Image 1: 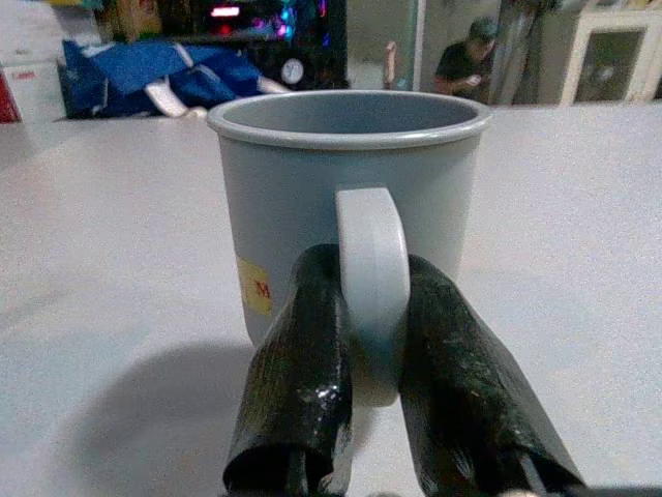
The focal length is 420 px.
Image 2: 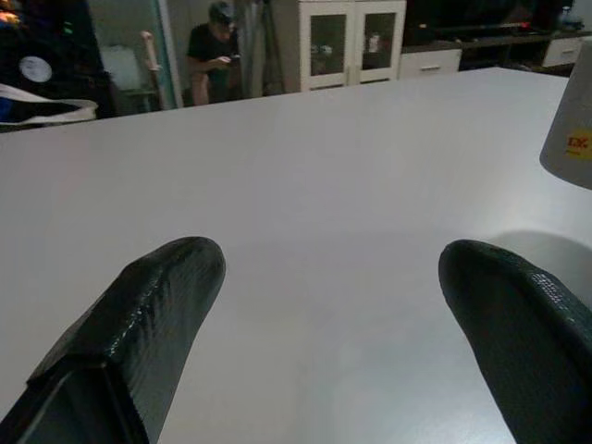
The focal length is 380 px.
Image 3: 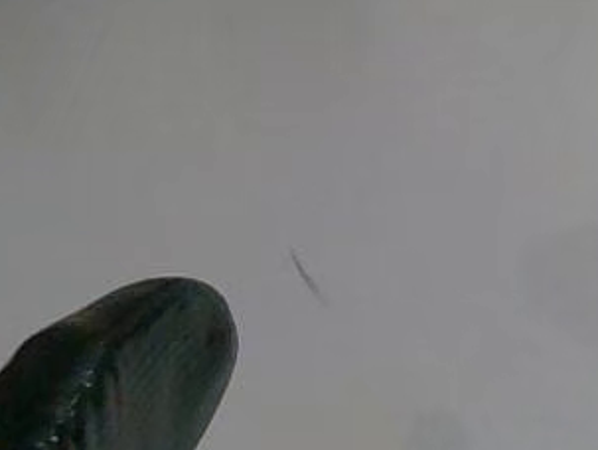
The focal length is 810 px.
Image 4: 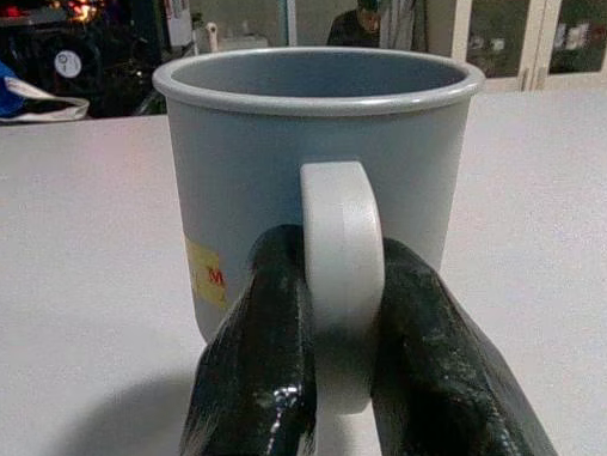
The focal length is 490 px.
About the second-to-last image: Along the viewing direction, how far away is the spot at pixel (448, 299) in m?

about 0.250 m

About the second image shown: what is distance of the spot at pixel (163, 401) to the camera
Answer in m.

about 0.071 m

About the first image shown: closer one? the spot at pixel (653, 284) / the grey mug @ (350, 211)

the grey mug @ (350, 211)

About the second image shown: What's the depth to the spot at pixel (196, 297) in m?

about 0.091 m

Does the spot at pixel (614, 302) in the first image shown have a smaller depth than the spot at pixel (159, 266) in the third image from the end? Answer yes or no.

no

